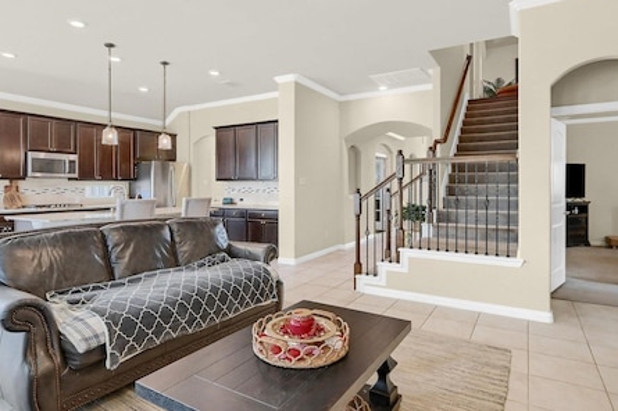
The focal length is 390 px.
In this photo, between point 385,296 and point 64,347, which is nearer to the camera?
point 64,347

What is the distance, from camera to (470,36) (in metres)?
4.42

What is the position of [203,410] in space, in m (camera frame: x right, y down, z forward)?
(-0.37, 0.72, 1.37)

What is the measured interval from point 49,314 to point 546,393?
9.45ft

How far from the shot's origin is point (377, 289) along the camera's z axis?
4.46 meters

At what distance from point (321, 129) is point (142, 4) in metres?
3.60

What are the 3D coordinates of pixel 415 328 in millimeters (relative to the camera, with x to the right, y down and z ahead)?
(932, 1074, 3448)

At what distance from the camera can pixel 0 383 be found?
2.11 meters

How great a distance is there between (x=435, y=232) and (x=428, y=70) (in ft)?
7.79

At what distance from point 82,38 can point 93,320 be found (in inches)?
139

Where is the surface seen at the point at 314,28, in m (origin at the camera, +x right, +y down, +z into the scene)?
(0.06, -1.91, 4.13)

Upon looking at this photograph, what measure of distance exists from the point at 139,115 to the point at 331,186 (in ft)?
14.8

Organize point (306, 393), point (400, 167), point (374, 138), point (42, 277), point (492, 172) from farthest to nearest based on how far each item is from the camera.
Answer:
1. point (374, 138)
2. point (492, 172)
3. point (400, 167)
4. point (42, 277)
5. point (306, 393)

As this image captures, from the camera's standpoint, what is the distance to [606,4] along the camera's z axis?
3296mm

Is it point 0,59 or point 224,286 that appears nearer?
point 224,286

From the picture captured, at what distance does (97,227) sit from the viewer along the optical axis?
3049 millimetres

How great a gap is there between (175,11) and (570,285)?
5.44 metres

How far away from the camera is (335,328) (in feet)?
6.09

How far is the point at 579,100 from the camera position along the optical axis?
388cm

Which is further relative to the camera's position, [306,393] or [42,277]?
[42,277]

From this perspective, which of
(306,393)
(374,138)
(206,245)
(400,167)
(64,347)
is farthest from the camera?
(374,138)

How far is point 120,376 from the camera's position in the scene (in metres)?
2.27

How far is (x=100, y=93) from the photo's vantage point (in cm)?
655
